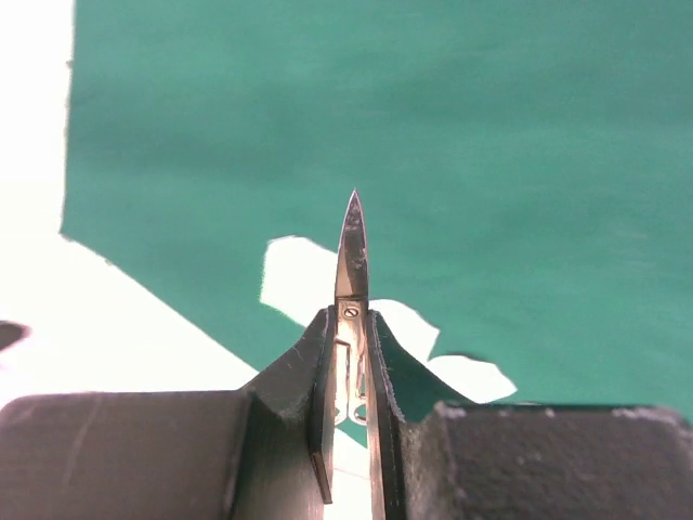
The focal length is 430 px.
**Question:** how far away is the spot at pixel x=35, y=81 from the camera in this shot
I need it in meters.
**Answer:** The estimated depth of the spot at pixel x=35, y=81 from the camera is 0.312m.

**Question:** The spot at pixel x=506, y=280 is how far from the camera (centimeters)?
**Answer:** The spot at pixel x=506, y=280 is at a depth of 25.2cm.

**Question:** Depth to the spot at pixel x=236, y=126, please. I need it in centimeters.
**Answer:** Relative to the camera, the spot at pixel x=236, y=126 sits at a depth of 26.5cm.

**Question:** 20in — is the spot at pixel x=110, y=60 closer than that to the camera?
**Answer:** yes

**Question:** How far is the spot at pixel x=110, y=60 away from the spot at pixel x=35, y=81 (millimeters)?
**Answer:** The distance of the spot at pixel x=110, y=60 from the spot at pixel x=35, y=81 is about 86mm.

